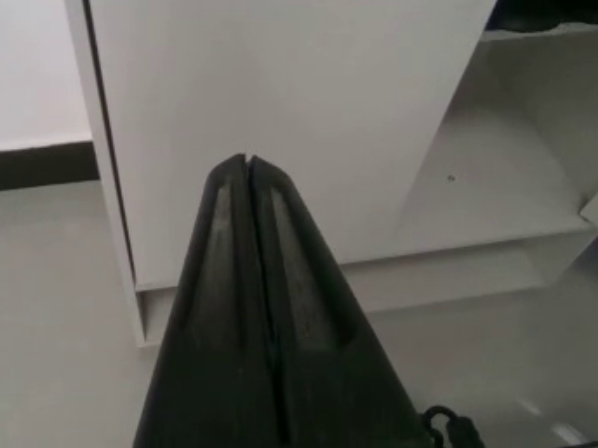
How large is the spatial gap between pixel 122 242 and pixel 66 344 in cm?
23.1

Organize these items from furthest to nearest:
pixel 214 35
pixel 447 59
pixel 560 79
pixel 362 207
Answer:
pixel 560 79 > pixel 362 207 > pixel 447 59 > pixel 214 35

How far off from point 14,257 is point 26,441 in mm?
209

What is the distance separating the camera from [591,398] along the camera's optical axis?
67.2 centimetres

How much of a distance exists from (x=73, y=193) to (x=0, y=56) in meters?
0.195

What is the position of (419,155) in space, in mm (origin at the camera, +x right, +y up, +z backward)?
(88, 53, -452)

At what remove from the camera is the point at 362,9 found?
0.328m

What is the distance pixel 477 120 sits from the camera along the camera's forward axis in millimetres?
666

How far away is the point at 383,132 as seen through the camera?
419 millimetres

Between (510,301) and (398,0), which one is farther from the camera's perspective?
(510,301)

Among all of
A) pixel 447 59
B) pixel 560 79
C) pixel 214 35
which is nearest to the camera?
pixel 214 35

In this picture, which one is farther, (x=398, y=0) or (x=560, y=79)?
(x=560, y=79)

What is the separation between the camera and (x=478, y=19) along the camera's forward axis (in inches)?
14.18

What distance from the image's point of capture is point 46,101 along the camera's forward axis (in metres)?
0.599

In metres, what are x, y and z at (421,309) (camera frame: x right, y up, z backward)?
(0.136, -0.097, -0.695)

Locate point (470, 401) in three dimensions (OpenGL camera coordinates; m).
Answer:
(0.174, -0.185, -0.644)

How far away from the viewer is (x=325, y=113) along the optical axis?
386 mm

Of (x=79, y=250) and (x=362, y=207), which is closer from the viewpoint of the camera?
(x=362, y=207)

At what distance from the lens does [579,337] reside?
709mm

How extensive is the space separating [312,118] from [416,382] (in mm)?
368

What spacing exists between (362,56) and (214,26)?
98 mm

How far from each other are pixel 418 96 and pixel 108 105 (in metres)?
0.205

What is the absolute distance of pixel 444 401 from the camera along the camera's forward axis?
640 mm
